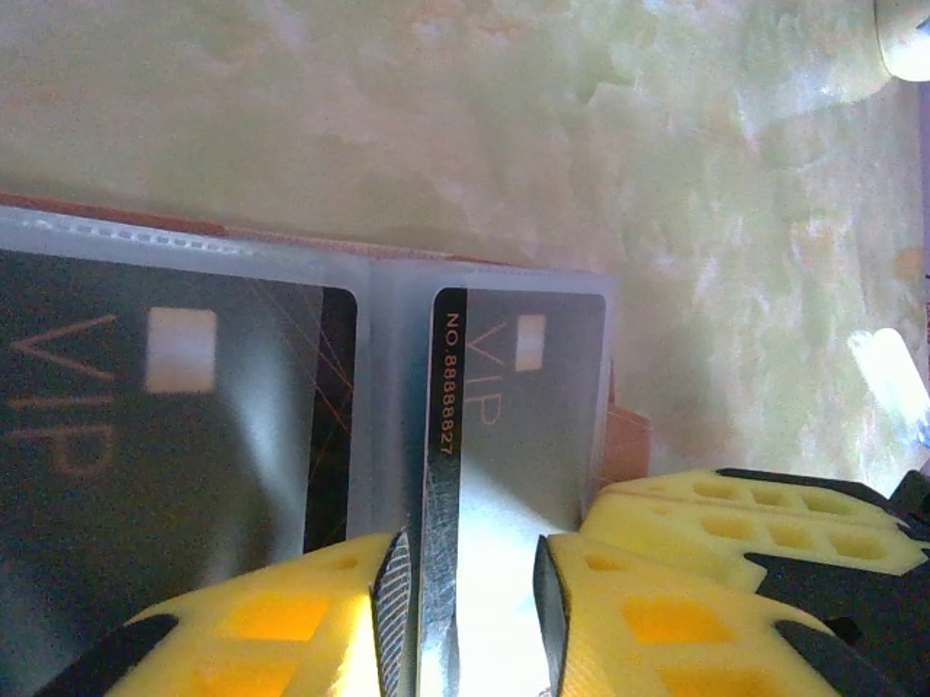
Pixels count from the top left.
The grey credit card at (518,355) — how far ahead of the fingertips along the approach axis in cm? Approx. 3.3cm
Operator check: the black VIP credit card at (176,402) left or right of TCP? Left
Determine the left-right offset of the grey credit card at (518,355) from the fingertips. Measure in cm. 0.9cm to the right
State the up/down offset of the black VIP credit card at (176,402) from the gripper's pointing line in the gripper's frame. Measure in cm. 3.0cm up
